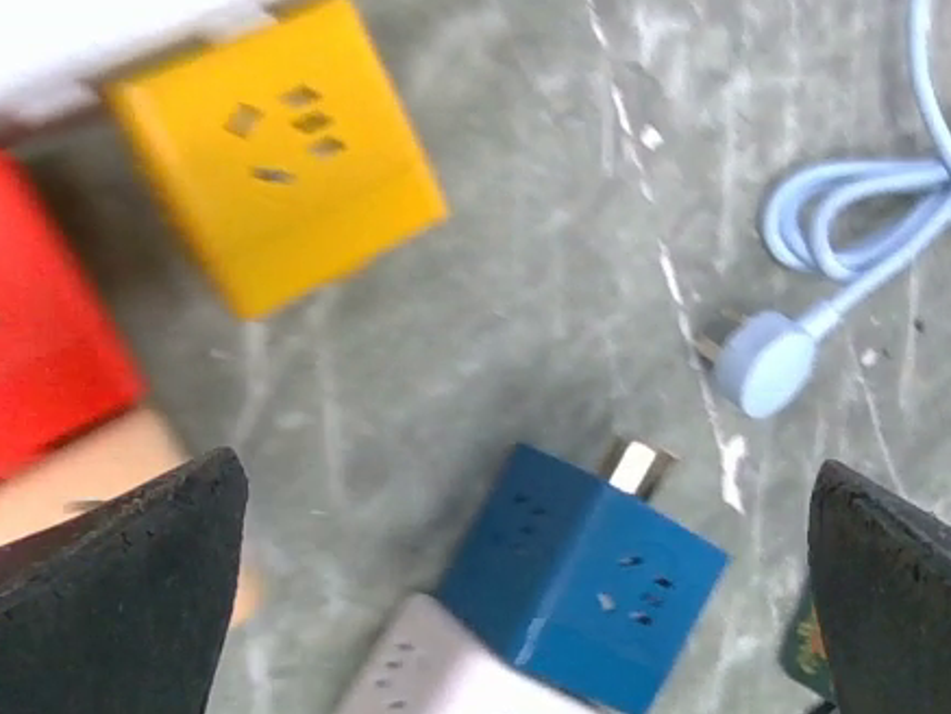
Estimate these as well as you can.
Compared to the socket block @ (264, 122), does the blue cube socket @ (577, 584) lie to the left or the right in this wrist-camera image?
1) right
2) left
1) right
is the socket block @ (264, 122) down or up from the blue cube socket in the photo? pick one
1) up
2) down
1) up
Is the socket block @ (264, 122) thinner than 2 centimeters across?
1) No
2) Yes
1) No
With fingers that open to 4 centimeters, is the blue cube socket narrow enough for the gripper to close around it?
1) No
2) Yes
1) No
